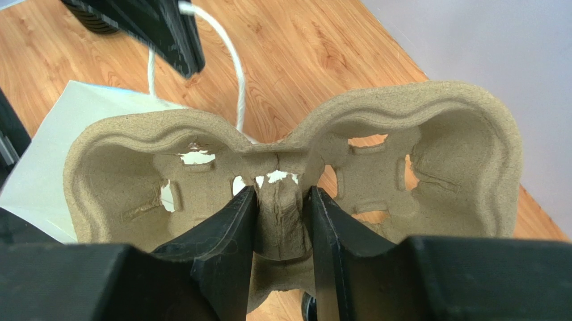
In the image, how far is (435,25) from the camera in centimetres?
53.1

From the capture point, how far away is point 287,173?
0.396 ft

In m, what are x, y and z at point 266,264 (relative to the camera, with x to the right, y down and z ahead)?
(-0.007, 0.048, 0.131)

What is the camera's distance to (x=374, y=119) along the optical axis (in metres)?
0.12

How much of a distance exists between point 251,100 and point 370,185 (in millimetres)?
431

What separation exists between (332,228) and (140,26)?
0.532ft

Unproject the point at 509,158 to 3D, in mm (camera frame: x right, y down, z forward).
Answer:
(97, -1, 122)

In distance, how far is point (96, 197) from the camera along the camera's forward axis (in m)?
0.14

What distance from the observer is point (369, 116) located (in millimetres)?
117

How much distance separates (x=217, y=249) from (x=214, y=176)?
3.43 inches

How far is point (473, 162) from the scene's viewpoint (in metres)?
0.13

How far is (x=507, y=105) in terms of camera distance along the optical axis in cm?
50.5

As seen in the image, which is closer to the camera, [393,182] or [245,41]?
[393,182]

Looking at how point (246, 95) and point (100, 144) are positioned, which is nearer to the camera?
point (100, 144)

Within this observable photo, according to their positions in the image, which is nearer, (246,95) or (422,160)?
(422,160)

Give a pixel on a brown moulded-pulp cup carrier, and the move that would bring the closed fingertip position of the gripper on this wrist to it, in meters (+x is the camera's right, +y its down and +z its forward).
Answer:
(436, 133), offset (0.077, -0.030, -0.008)

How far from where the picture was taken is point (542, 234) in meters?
0.55

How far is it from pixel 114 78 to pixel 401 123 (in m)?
0.57
